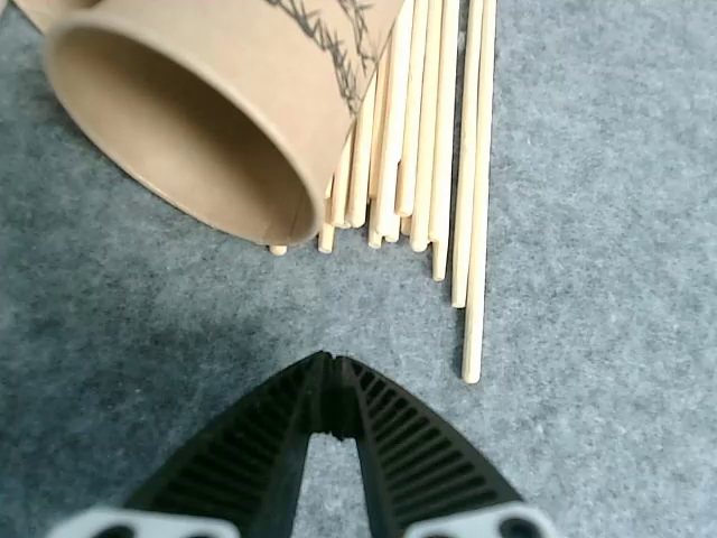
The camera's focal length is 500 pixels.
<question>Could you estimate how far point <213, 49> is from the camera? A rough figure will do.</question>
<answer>9 cm</answer>
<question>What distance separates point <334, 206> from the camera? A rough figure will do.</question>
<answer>16 cm</answer>
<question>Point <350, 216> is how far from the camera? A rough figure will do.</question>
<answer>16 cm</answer>
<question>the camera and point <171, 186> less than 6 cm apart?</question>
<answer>no</answer>
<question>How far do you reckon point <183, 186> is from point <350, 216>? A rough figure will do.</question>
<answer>5 cm</answer>
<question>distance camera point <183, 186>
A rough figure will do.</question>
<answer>15 cm</answer>
